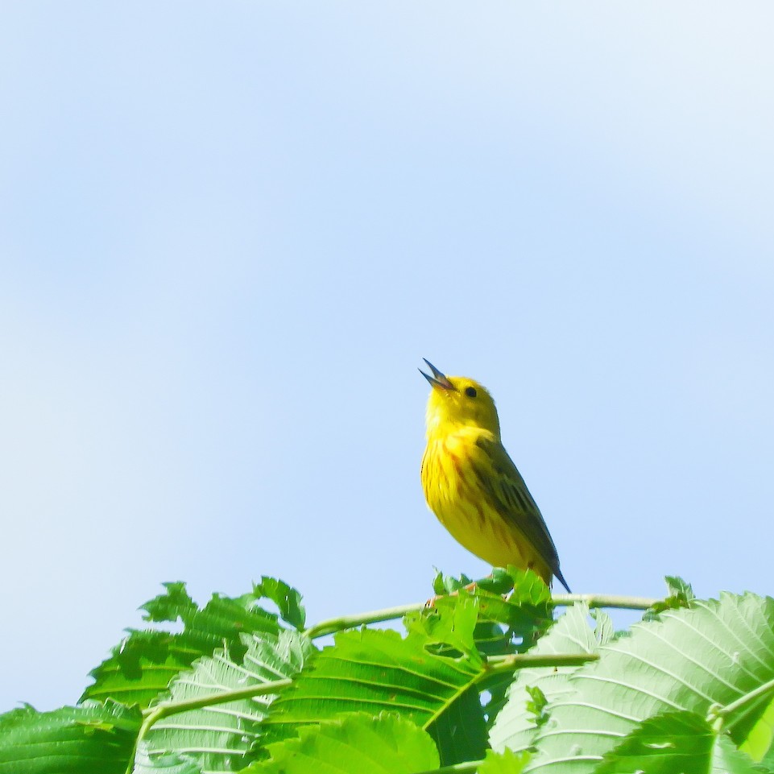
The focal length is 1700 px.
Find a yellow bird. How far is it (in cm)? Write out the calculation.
Position in the image: (482, 482)
Endpoints: (424, 359), (566, 589)
Size in the image = √((566 - 424)² + (589 - 359)²) = 270 px
True size ≈ 11.5 cm
Distance from the camera = focal length × true size / size in the image = 1700 × 11.5 / 270 = 72.4 cm
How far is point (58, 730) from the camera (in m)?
0.34
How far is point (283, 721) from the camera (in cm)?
34.4
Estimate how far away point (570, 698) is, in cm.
32.1
